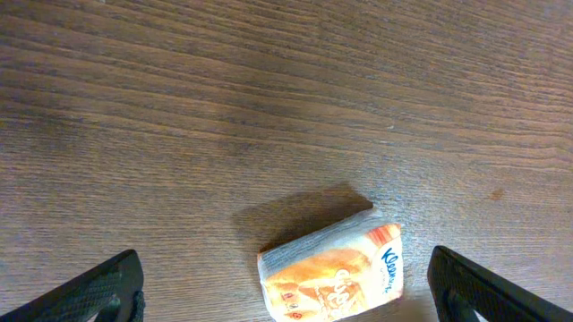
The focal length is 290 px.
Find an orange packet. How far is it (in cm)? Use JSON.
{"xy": [336, 272], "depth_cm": 14.2}
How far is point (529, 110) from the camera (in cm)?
18.8
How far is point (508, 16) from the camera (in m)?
0.16
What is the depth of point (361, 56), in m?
0.14
